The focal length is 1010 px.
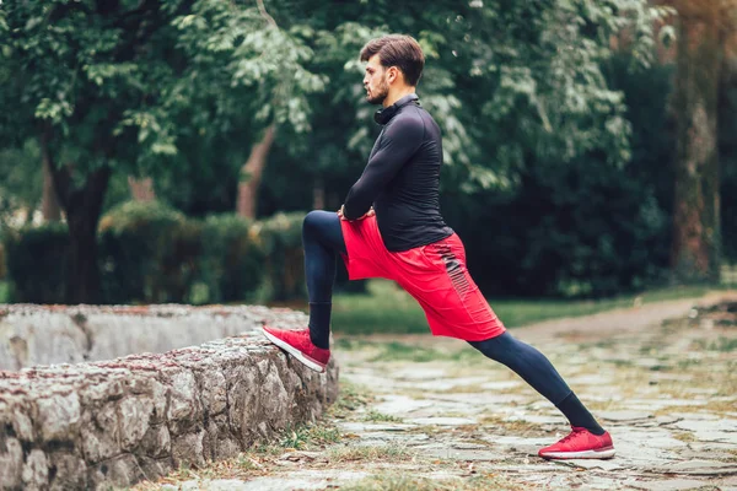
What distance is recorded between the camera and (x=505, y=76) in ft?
34.5

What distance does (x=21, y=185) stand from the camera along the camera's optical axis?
29.0 metres

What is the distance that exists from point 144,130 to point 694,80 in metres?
11.2

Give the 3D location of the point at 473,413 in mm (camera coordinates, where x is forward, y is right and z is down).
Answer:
(6910, 722, 1153)

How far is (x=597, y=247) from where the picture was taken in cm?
1930

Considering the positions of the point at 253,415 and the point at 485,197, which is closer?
the point at 253,415

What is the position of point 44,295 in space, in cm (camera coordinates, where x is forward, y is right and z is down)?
(1719, -553, 85)

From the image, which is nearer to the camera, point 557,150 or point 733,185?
point 557,150

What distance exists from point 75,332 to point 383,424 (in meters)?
2.90

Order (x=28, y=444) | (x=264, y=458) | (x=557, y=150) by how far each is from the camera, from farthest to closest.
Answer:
(x=557, y=150), (x=264, y=458), (x=28, y=444)

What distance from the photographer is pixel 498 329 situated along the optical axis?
5059 mm

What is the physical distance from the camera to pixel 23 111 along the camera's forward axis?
10539 millimetres

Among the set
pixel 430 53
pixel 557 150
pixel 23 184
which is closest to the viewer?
pixel 430 53

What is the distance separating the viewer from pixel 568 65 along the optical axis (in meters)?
10.9

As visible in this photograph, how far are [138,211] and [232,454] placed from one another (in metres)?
12.5

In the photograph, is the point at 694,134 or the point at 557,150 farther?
the point at 694,134

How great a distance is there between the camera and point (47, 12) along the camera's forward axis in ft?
29.8

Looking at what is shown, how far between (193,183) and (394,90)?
17.2 metres

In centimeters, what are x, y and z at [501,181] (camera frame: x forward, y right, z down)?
(1242, 165, -80)

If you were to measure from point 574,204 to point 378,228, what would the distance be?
14.5 metres

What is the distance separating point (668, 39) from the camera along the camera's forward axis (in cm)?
1055

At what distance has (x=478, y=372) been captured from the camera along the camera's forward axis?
927 centimetres

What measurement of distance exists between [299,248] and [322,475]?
1339 centimetres
